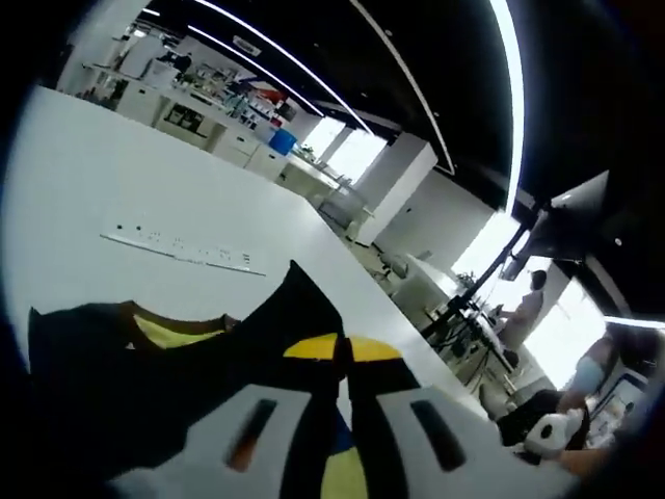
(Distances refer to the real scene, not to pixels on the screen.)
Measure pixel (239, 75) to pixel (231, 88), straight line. roughly 0.59 meters
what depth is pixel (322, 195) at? roughly 3.02 meters
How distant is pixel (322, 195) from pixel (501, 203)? roughly 3.82 meters
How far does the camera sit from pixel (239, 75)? roughly 4.32 meters
